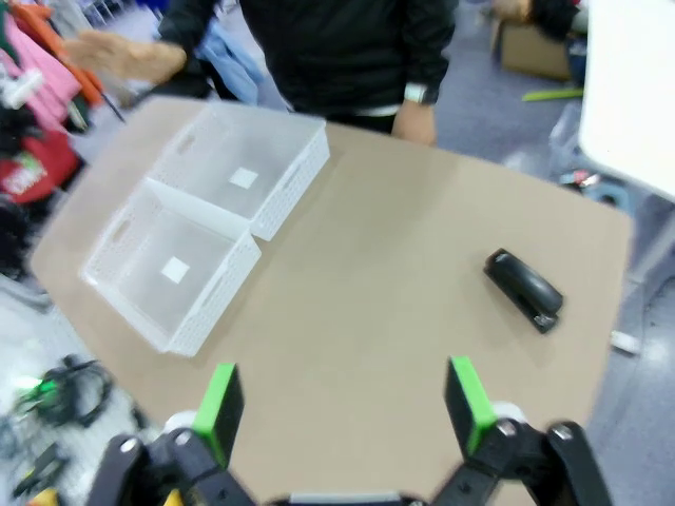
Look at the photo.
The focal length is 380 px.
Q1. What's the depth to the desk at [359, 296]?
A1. About 52 cm.

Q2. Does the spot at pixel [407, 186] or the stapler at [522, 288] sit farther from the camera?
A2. The spot at pixel [407, 186].

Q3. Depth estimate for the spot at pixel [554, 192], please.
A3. About 52 cm.

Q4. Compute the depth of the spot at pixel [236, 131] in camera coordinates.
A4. About 73 cm.

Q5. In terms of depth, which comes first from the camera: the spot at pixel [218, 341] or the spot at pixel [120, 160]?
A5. The spot at pixel [218, 341].

